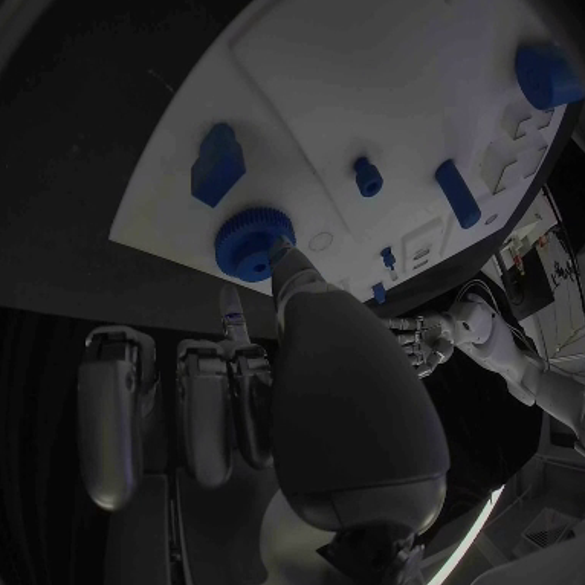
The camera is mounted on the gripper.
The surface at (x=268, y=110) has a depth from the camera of 8.3 centimetres.
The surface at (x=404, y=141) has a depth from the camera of 9.6 centimetres.
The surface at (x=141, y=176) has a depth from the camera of 8.4 centimetres.
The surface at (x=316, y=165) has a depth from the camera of 10.0 centimetres.
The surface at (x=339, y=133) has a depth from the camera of 8.7 centimetres.
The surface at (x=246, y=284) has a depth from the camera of 21.2 centimetres.
